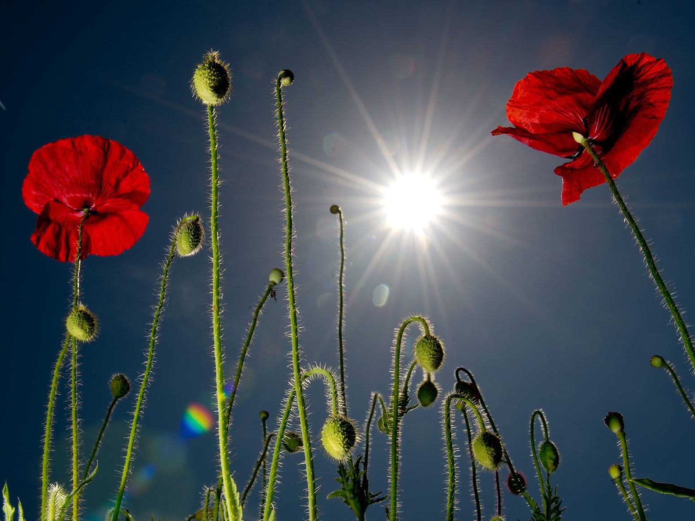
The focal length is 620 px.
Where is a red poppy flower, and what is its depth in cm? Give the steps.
Location: (591, 115)
Edges: (493, 133), (670, 93)
Span in pixels = √((670 - 493)² + (133 - 93)²) = 181 px
Real span ≈ 7.1 cm
Distance = focal length × real span / span in pixels = 620 × 7.1 / 181 = 24.3 cm
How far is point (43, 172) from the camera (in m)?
0.284
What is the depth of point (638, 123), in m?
0.245
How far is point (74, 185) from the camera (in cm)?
28.4
